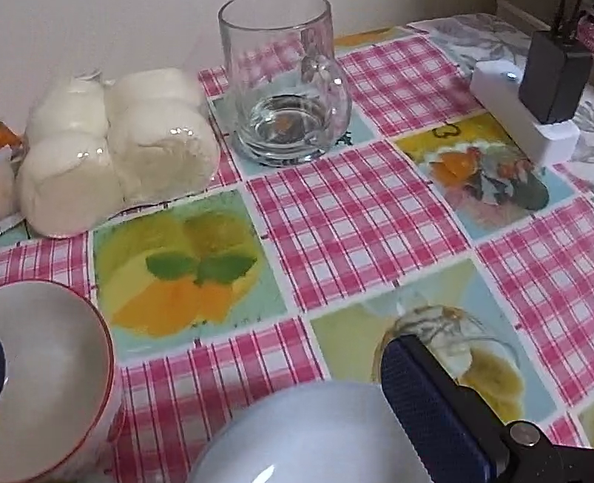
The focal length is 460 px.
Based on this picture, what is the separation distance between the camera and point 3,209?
0.973ft

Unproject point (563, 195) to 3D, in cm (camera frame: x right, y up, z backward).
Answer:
(21.3, 3.0, -31.4)

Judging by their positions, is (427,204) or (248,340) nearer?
(248,340)

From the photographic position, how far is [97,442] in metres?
0.172

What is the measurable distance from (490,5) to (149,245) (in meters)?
0.576

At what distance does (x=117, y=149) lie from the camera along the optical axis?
276mm

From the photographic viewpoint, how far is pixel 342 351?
0.251 m

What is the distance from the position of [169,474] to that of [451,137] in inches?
12.54

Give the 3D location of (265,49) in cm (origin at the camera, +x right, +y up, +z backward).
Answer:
(-1.6, 12.3, -27.5)

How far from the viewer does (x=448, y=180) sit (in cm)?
32.7

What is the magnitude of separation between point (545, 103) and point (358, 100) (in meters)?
0.172

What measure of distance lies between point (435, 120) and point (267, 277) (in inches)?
8.37

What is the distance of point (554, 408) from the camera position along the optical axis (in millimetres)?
218

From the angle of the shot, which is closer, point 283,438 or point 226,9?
point 283,438

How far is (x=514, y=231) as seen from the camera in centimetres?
29.7

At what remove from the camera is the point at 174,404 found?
9.17 inches

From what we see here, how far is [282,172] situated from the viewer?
0.346 meters

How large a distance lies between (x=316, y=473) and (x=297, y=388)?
4.8cm

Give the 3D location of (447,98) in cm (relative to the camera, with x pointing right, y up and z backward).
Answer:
(14.7, 12.7, -39.7)

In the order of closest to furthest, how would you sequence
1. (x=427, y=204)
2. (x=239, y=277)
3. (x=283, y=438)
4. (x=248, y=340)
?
(x=283, y=438) → (x=248, y=340) → (x=239, y=277) → (x=427, y=204)

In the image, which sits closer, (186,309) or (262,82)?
(186,309)

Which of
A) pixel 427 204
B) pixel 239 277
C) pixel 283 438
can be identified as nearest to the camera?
pixel 283 438

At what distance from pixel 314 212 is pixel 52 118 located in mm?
203
